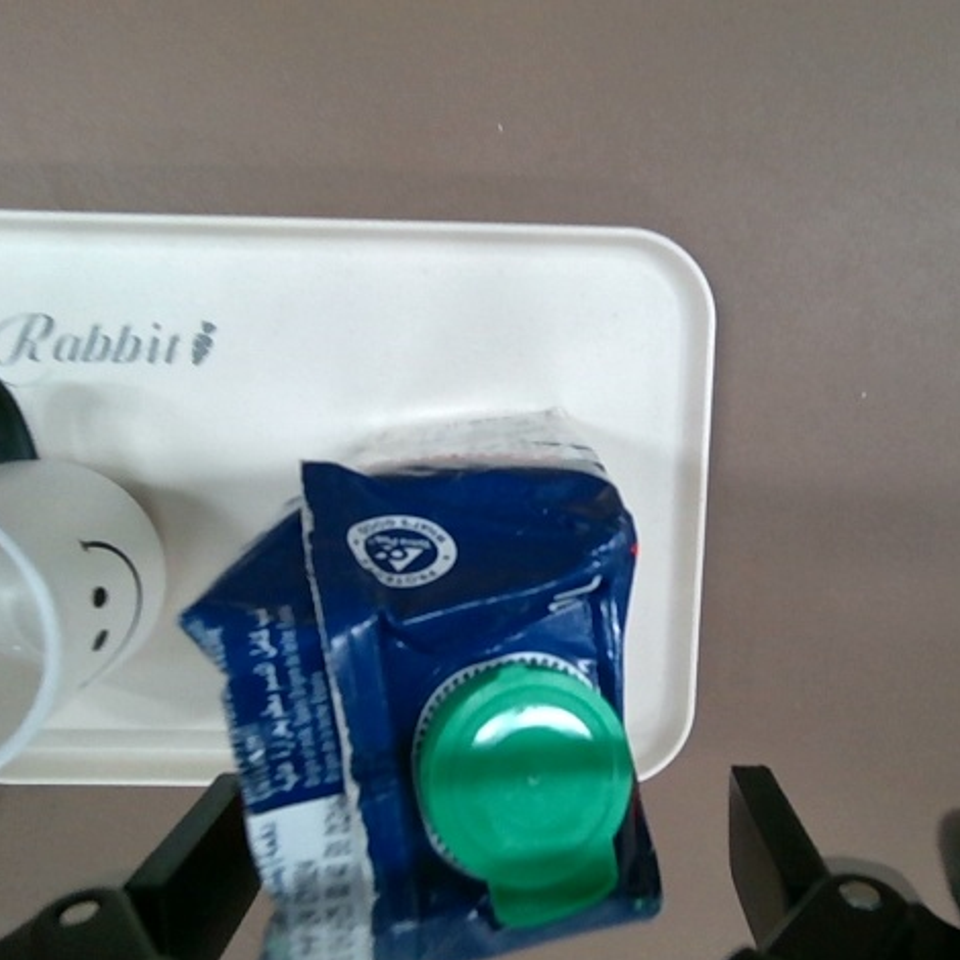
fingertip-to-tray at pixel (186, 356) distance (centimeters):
21.7
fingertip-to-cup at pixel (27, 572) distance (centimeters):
15.5
